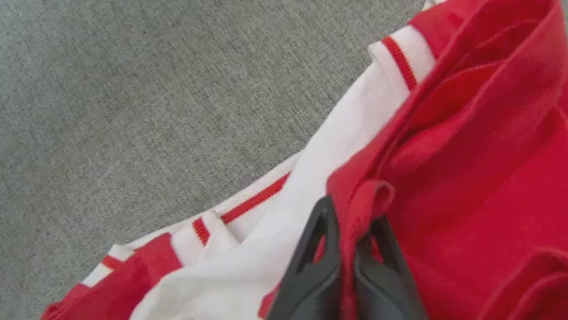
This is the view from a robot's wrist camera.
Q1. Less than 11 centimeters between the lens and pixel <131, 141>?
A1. no

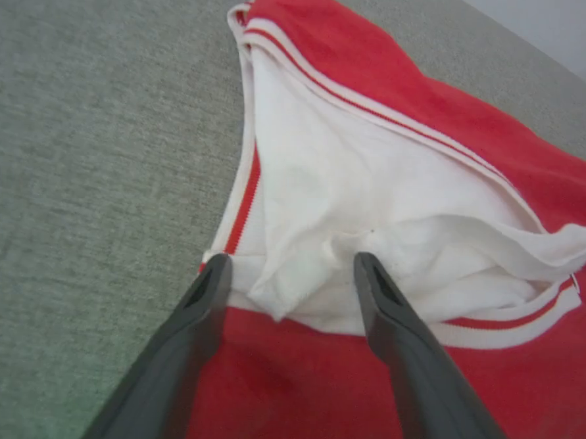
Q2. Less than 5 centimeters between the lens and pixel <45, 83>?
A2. no

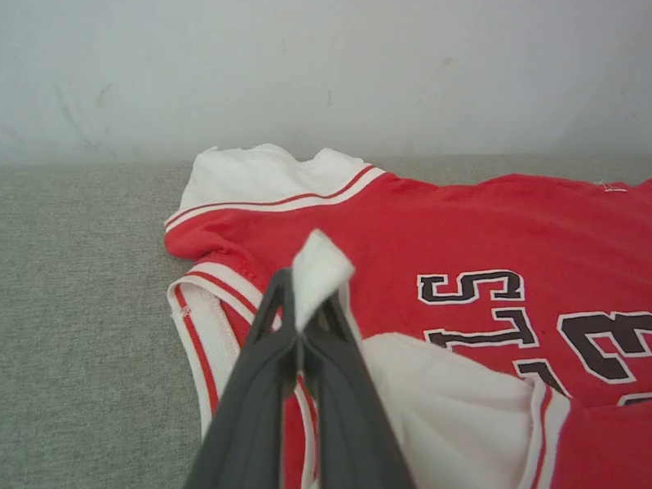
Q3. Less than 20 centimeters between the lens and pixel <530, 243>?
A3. no

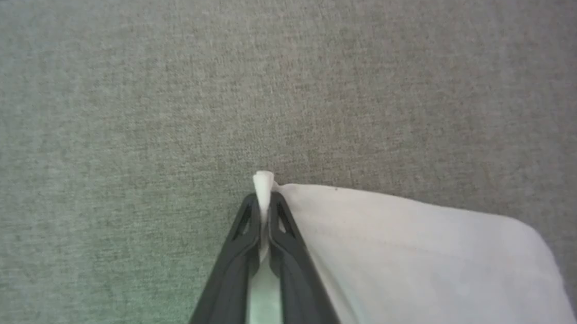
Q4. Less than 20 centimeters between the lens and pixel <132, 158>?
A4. yes

